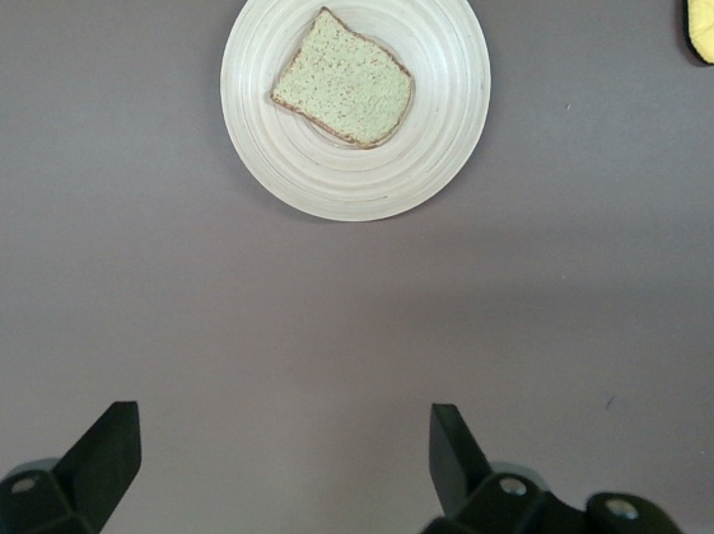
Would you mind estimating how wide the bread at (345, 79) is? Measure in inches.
5.5

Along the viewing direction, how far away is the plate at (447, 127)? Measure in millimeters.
562

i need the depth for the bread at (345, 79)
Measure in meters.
0.556

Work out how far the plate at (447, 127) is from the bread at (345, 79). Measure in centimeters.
12.8

